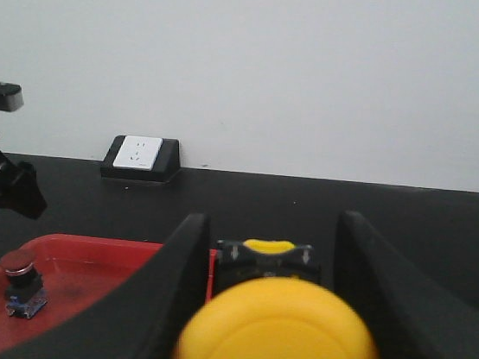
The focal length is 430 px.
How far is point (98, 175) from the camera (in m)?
0.939
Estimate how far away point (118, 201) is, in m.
0.826
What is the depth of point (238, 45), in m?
0.872
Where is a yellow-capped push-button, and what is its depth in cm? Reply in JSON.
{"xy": [277, 324], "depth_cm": 7.7}
